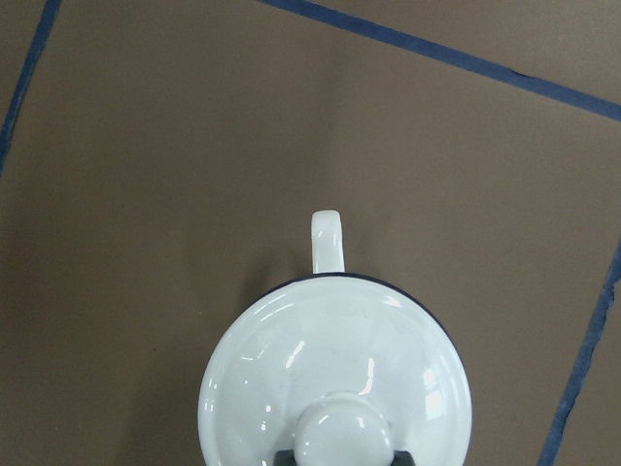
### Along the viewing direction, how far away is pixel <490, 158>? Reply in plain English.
It's roughly 11.1 in from the lens.

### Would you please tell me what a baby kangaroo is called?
A joey

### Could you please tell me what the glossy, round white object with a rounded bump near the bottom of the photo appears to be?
It appears to be a white lid with a round knob.

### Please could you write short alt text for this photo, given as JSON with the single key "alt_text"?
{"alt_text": "Top-down view of a shiny white round object with a handle on a brown tiled surface with dark blue lines"}

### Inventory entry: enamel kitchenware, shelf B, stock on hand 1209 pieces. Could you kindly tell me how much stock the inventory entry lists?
1209 pieces

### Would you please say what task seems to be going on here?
The gripper seems to be placing a lid on a mug or lifting it off.

